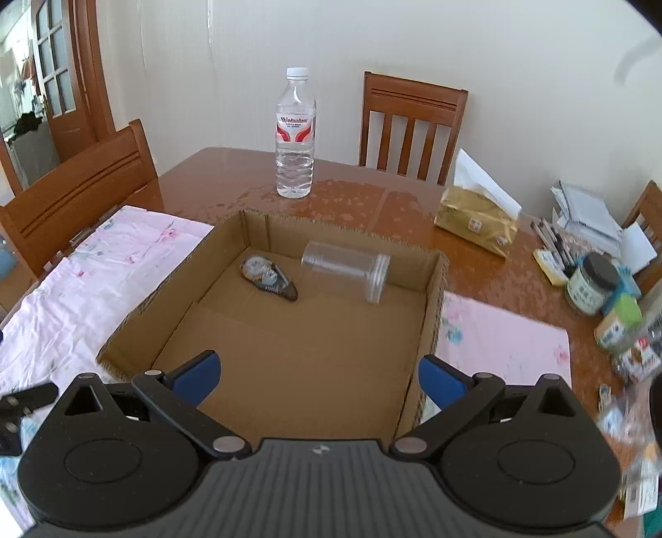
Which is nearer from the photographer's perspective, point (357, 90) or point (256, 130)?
point (357, 90)

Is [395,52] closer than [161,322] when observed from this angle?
No

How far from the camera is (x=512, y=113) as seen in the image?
2.788ft

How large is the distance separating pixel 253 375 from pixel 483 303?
289mm

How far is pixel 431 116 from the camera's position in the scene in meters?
0.943

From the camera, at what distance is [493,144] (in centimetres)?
96.8

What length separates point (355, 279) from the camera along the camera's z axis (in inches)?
12.59

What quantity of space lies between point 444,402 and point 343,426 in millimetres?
154

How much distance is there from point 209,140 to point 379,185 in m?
1.250

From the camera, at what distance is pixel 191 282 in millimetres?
310

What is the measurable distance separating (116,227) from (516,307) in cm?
64.0

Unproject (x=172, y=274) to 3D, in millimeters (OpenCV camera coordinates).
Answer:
(-147, -10, 280)

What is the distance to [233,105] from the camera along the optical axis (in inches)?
48.61

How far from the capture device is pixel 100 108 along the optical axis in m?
1.314

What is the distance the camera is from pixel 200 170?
59.8 centimetres

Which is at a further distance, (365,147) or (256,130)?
(256,130)

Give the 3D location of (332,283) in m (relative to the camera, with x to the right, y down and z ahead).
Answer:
(0.013, -0.001, 0.358)

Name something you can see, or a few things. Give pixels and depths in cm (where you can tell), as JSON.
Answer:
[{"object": "water bottle", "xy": [294, 133]}, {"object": "clear plastic jar", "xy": [346, 271]}, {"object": "cardboard box", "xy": [435, 315], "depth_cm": 25.3}, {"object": "tissue pack", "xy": [476, 222], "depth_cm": 41.2}, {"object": "dark-lidded jar", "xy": [591, 284]}, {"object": "wooden tabletop", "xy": [232, 174], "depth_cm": 57.9}]
